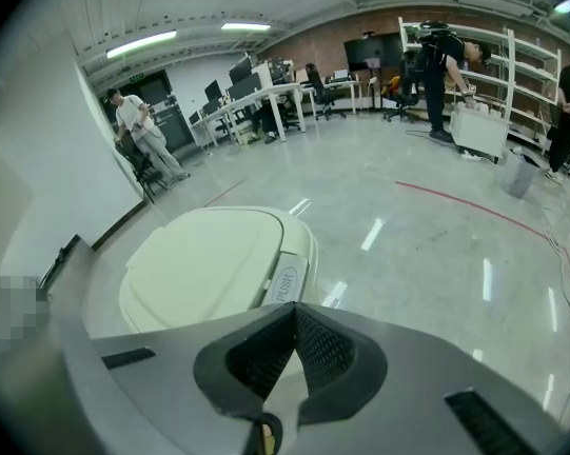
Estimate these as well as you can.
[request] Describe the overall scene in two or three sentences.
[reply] This is a wide-angle view of an indoor workspace with a shiny pale floor, desks with monitors and office chairs, and white shelving along a brick wall. A few people are standing around the edges of the room. The dark gripper is in the foreground.
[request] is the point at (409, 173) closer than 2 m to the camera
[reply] Yes
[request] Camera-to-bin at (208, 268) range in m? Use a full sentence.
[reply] The bin at (208, 268) appears at a camera distance of 0.149 m.
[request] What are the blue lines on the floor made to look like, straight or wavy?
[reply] The floor lines are red, not blue, and aren't wavy.
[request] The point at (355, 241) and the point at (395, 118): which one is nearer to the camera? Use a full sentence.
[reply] Of the point at (355, 241) and the point at (395, 118), nearest the camera position is the point at (355, 241).
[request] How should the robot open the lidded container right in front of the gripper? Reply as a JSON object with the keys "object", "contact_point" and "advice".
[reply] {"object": "cream lidded container", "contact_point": "the grey tab on the edge of the lid", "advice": "Close the fingers, press down gently on the tab, then move back so the lid has room to lift."}
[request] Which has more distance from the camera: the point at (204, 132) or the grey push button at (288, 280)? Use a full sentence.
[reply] Between the grey push button at (288, 280) and the point at (204, 132), the greater distance from the camera belongs to the point at (204, 132).
